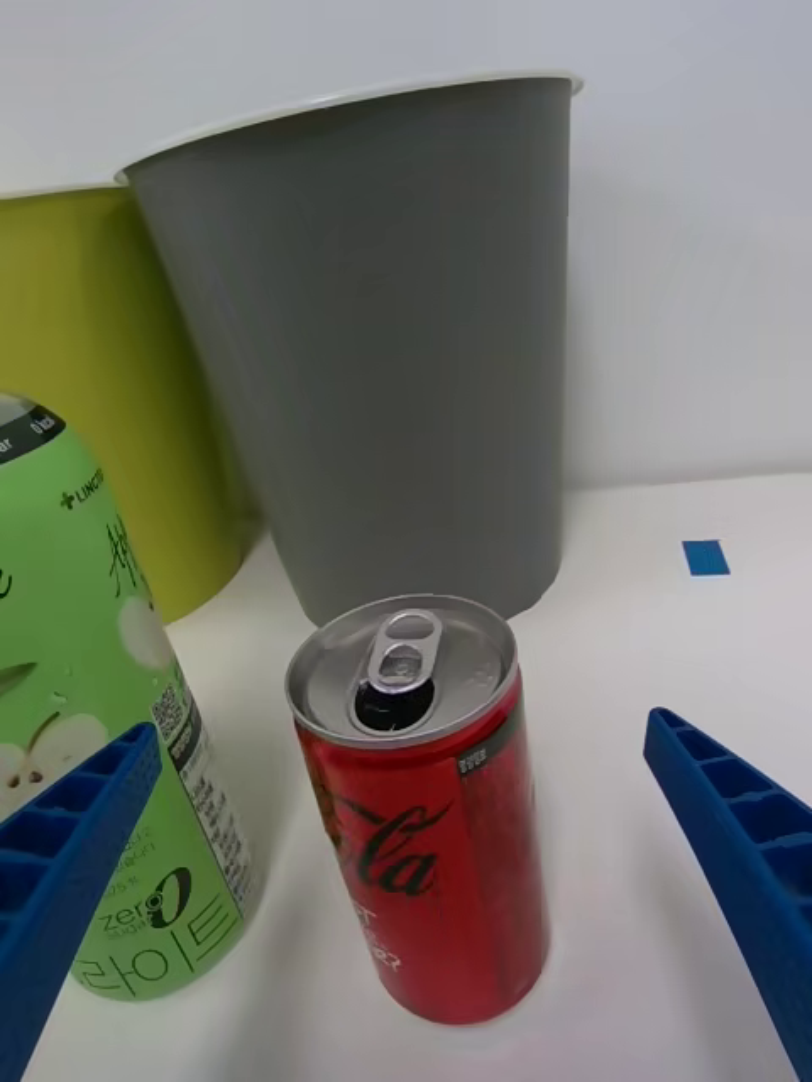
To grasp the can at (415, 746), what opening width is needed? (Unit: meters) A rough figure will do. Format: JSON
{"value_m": 0.05}
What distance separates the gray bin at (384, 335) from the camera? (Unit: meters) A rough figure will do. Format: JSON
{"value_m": 0.25}
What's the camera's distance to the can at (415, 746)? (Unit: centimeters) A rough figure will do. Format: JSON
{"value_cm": 13}
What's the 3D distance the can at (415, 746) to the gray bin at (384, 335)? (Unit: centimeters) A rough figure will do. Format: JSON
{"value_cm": 17}
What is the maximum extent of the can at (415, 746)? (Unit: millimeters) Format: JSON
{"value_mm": 111}
